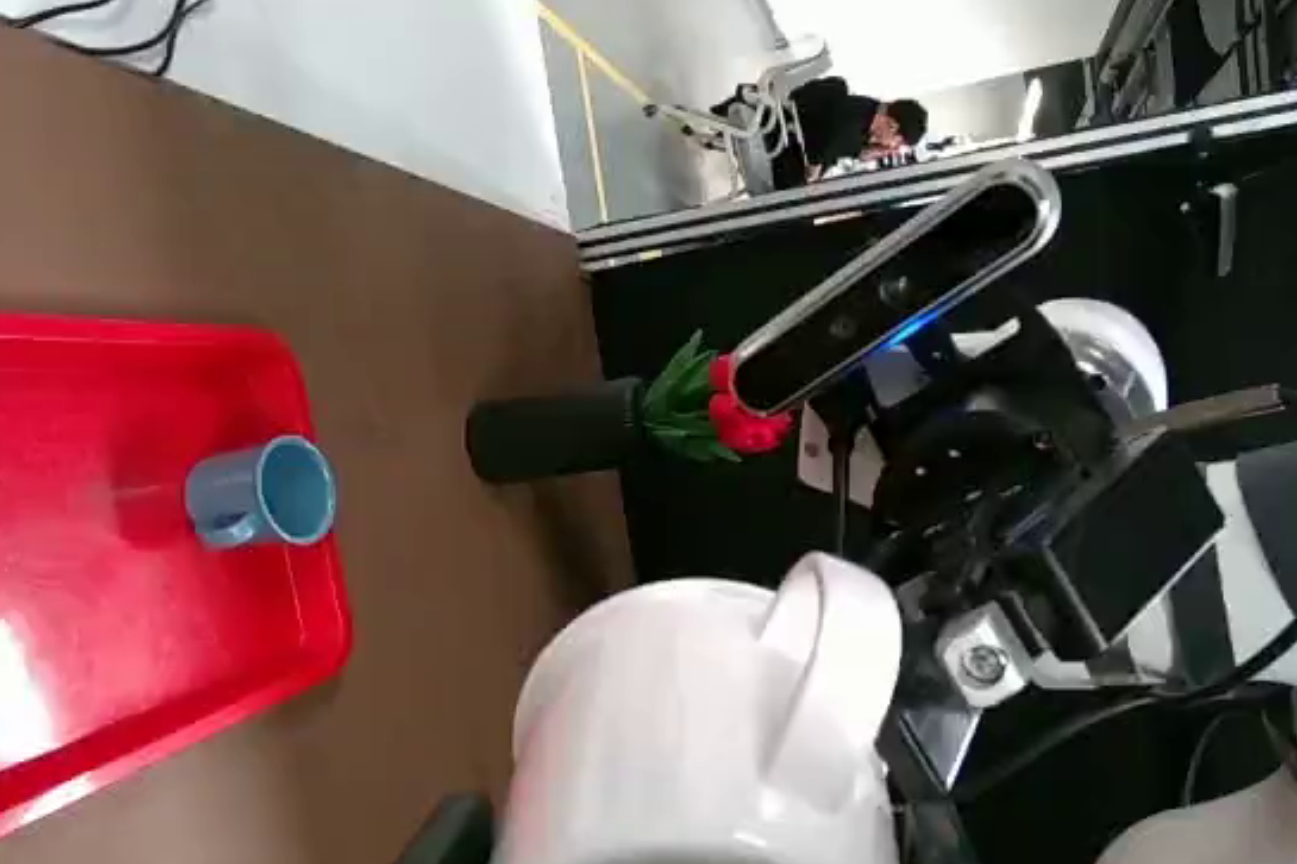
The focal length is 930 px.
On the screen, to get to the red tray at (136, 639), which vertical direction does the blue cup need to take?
down

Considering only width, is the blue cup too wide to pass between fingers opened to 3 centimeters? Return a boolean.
true

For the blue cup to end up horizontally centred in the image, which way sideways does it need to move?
right

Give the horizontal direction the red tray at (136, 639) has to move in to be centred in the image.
right

